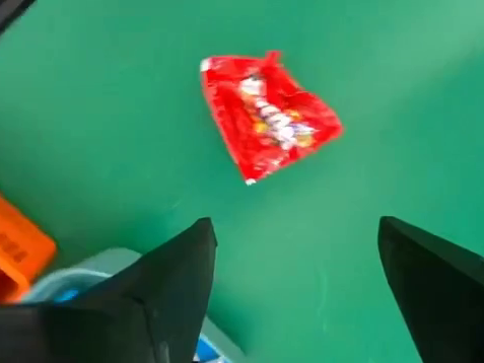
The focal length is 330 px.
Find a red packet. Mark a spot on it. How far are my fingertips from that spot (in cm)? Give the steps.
Where the fingertips would meet: at (295, 239), depth ≈ 10.9 cm
Red packet: at (267, 115), depth ≈ 20.0 cm
Ahead = object depth − fingertip depth = 20.0 − 10.9 = 9.1 cm
Right of the fingertips ≈ -0.8 cm
Down from the fingertips ≈ -6.0 cm
Distance = √(ahead² + right² + down²) = √(9.1² + (-0.8)² + (-6.0)²) = 10.9 cm
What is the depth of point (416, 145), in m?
0.225
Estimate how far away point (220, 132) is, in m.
0.218
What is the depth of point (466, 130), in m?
0.225
